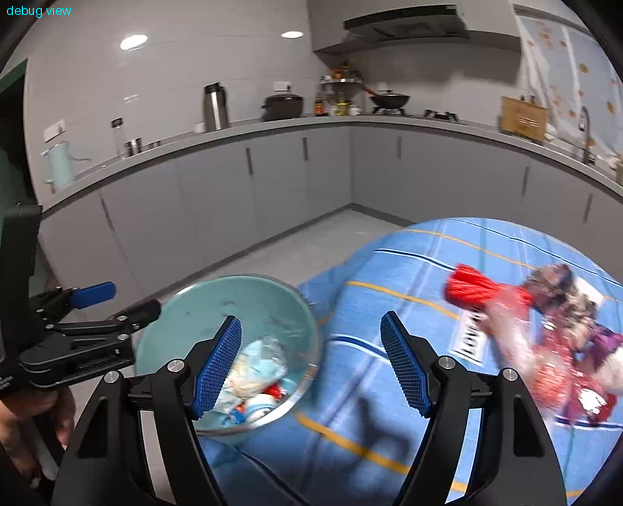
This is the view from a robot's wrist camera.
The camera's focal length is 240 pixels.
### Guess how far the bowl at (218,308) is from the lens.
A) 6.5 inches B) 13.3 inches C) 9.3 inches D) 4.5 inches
B) 13.3 inches

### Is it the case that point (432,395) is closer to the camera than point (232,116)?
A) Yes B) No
A) Yes

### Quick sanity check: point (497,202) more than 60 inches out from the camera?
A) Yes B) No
B) No

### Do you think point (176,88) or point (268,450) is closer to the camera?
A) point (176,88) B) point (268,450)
B) point (268,450)

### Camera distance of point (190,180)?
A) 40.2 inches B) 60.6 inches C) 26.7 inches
A) 40.2 inches

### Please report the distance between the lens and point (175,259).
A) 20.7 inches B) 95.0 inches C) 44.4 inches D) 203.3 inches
C) 44.4 inches

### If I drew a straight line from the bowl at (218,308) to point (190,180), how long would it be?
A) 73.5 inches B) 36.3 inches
B) 36.3 inches

